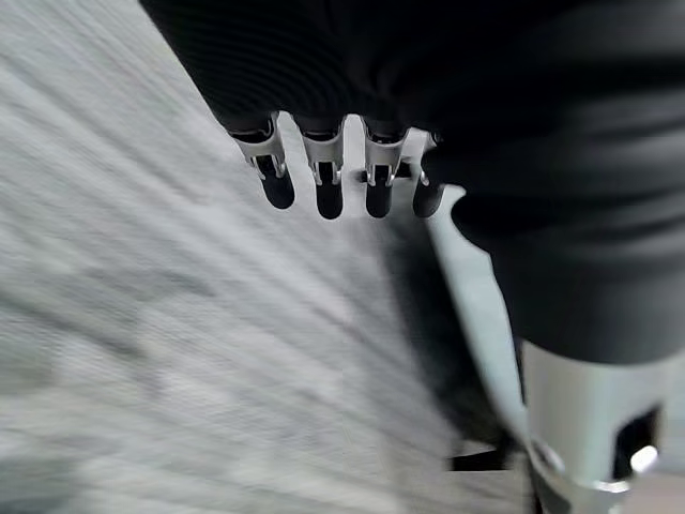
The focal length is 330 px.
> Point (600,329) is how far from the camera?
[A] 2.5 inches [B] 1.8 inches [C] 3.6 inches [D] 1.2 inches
A
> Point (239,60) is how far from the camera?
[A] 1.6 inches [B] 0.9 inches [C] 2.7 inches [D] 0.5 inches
C
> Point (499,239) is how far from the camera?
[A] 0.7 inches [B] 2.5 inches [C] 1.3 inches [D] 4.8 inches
B
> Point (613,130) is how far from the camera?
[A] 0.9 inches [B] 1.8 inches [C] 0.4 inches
B
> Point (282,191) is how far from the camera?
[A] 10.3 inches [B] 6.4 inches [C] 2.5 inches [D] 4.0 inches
B
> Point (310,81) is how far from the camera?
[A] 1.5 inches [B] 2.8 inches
B
